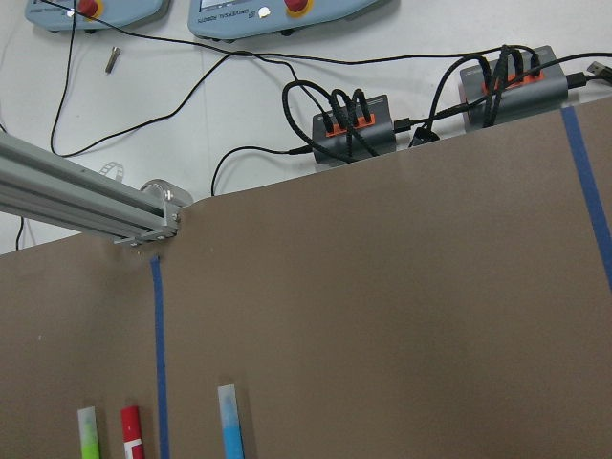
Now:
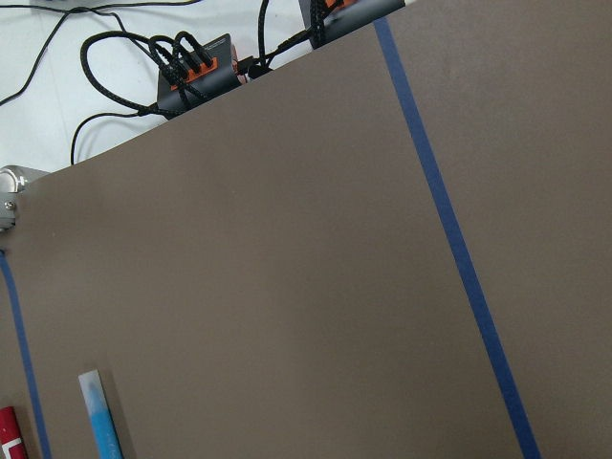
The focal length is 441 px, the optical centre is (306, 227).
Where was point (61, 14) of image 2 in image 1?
[223, 54]
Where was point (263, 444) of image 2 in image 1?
out of view
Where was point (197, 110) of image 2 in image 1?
[371, 161]
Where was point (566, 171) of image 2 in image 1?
out of view
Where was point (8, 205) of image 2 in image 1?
[175, 216]
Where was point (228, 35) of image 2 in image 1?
[385, 96]
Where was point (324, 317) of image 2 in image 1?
[481, 374]
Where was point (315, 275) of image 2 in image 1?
[475, 331]
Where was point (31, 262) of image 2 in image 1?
[182, 271]
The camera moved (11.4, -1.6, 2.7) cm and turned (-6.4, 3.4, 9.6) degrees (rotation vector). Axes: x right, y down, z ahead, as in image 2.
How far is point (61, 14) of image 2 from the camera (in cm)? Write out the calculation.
In image 1: (223, 54)
Lens distortion: small
With the camera's turn undone = (223, 54) rotated by (6.4, -3.4, -9.6) degrees = (157, 11)
Disparity in x = 157 - 61 = 96 px
Pixels from centre = 157 - 306 = -149 px
Depth = (focal length * move right - pixels from centre * move ahead) / disparity = (441 * 11.4 - (-149) * 2.7) / 96 = (5027.4 - (-402.3)) / 96 = 5429.7 / 96 = 56.6 cm
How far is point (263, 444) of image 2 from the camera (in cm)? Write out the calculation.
In image 1: out of view, so can't triangulate
Estimated depth: about 33.9 cm
